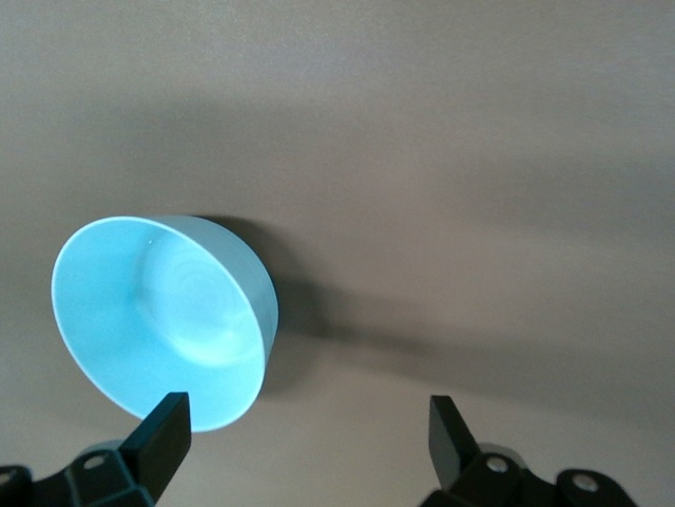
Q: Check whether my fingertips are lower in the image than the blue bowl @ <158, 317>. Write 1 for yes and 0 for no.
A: 1
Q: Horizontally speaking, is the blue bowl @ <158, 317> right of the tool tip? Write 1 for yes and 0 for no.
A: 0
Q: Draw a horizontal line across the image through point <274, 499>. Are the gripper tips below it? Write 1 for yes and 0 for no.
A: 0
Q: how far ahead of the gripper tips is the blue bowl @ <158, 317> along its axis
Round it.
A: about 9 cm
